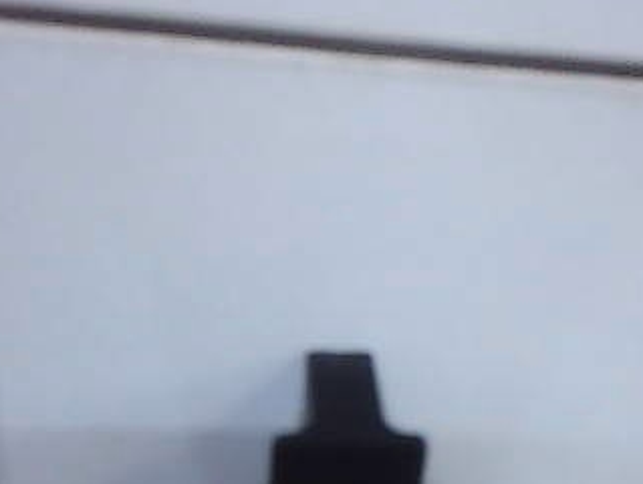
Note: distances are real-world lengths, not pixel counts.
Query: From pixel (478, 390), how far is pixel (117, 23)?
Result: Roughly 4 centimeters
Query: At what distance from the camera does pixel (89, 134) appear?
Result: Roughly 7 centimeters
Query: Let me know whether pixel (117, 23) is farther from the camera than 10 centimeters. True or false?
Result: False
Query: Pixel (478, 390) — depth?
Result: Roughly 8 centimeters
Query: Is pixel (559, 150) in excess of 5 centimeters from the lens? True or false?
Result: True
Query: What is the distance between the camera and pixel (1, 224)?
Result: Roughly 7 centimeters
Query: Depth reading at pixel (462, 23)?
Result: Roughly 7 centimeters
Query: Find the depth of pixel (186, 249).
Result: Roughly 8 centimeters
